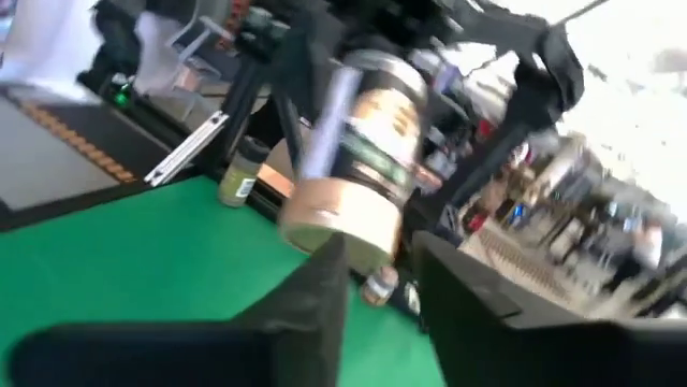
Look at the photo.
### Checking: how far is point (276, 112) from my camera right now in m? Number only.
0.578

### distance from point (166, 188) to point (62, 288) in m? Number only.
0.219

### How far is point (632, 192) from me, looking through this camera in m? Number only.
4.182

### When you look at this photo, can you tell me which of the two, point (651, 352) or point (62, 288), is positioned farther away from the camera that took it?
point (62, 288)

